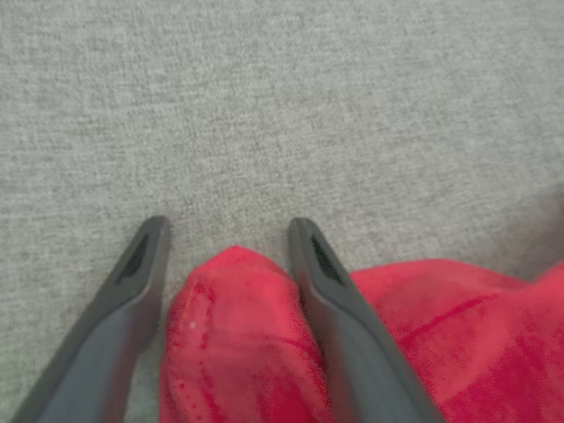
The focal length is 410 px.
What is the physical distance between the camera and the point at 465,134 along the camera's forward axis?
12.7cm

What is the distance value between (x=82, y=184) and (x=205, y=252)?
0.032 metres

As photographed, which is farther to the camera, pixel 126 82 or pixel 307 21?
pixel 307 21

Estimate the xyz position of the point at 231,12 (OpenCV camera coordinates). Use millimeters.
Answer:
(-14, -57, 113)

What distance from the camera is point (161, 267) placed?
83 millimetres

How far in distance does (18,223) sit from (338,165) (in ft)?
0.258

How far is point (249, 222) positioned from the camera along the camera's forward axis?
0.314 feet

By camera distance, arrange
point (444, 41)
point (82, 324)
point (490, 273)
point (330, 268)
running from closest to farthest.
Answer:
1. point (82, 324)
2. point (330, 268)
3. point (490, 273)
4. point (444, 41)

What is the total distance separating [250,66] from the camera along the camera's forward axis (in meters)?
0.109

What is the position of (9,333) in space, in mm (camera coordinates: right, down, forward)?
(-54, 24, 72)

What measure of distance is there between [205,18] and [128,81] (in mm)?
30

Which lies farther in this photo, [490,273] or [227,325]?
[490,273]

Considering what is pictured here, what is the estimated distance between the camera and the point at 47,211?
0.080 meters

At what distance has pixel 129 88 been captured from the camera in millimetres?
95

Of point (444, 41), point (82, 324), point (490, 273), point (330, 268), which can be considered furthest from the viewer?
point (444, 41)

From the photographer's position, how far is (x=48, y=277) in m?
0.077

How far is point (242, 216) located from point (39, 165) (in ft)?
0.157

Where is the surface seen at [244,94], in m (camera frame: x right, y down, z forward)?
(-0.010, -0.031, 0.106)

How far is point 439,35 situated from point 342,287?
0.099 m

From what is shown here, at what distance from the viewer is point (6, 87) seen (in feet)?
0.278

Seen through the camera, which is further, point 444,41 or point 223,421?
point 444,41

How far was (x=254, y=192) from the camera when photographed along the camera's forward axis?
9.8 centimetres
